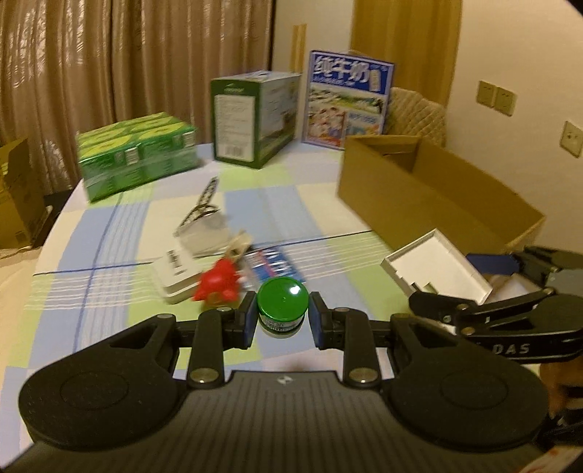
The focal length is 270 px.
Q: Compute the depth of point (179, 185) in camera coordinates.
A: 53 centimetres
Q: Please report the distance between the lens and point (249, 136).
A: 57 centimetres
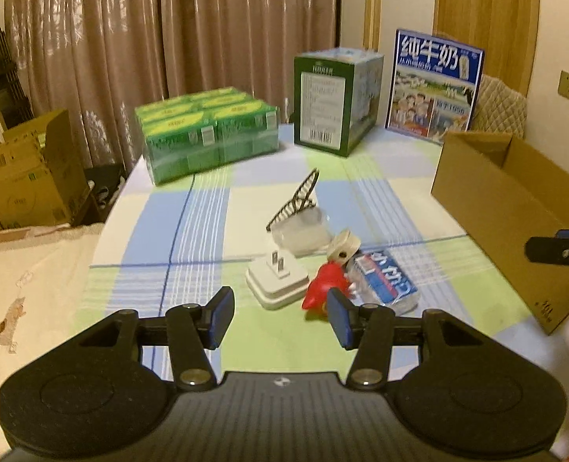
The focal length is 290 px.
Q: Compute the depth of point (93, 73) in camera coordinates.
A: 113 centimetres
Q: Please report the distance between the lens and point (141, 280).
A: 34 centimetres
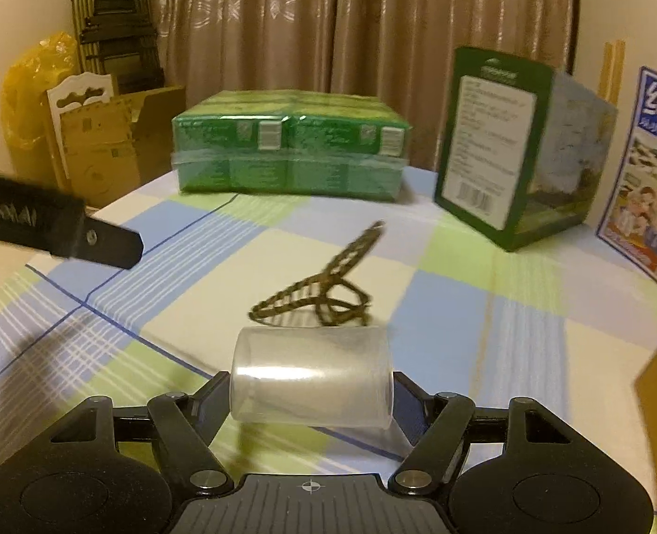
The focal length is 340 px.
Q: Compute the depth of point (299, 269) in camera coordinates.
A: 28 centimetres
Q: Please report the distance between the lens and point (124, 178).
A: 91 centimetres
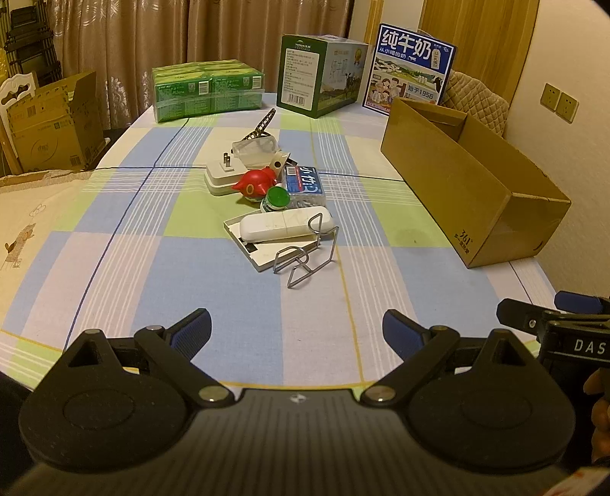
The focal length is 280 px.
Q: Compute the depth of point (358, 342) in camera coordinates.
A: 26 centimetres
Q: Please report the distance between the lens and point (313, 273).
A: 32 centimetres
